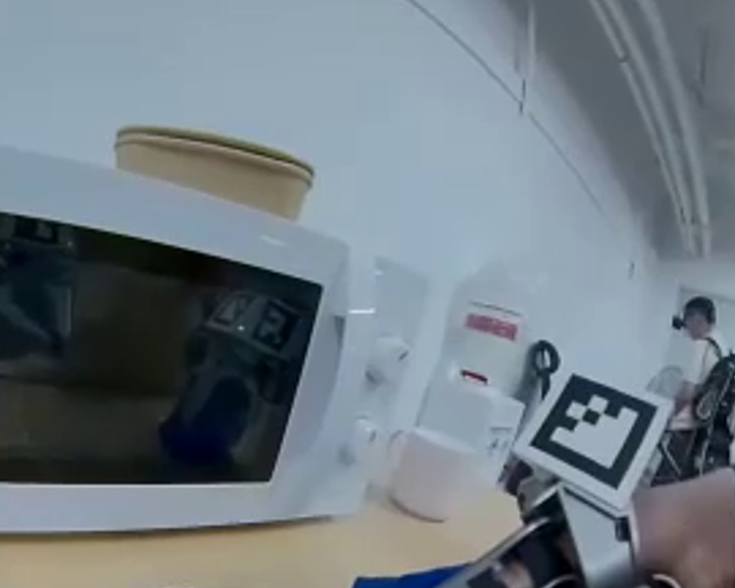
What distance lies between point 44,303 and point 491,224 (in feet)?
6.505

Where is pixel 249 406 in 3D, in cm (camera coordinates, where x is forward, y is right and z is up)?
(29.2, -8.4, -8.3)

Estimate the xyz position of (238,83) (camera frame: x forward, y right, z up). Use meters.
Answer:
(1.066, -0.302, 0.581)

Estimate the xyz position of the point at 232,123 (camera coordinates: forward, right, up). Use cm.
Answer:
(105.8, -32.2, 46.3)

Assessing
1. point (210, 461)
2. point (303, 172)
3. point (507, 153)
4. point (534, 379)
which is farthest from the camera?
point (534, 379)

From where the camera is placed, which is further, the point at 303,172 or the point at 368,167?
the point at 368,167

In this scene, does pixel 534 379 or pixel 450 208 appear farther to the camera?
pixel 534 379

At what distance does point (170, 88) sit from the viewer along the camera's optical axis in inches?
36.48

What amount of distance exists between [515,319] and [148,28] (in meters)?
1.559

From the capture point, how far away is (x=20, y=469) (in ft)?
0.562

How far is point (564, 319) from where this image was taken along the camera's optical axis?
2814mm

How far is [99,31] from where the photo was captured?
79.2cm

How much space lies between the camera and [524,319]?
176.8 cm

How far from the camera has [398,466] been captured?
0.518 metres

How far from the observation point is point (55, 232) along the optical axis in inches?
7.23

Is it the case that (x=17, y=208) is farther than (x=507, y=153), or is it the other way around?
(x=507, y=153)

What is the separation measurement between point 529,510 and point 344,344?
173 millimetres

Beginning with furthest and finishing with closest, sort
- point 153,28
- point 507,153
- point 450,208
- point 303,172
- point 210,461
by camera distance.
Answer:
1. point 507,153
2. point 450,208
3. point 153,28
4. point 303,172
5. point 210,461

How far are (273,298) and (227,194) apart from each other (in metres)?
0.089

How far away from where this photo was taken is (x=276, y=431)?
0.312m

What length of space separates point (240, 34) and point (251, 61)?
3.26 inches

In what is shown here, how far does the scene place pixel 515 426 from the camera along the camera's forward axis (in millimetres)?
1804

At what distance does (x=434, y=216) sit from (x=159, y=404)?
1.540m
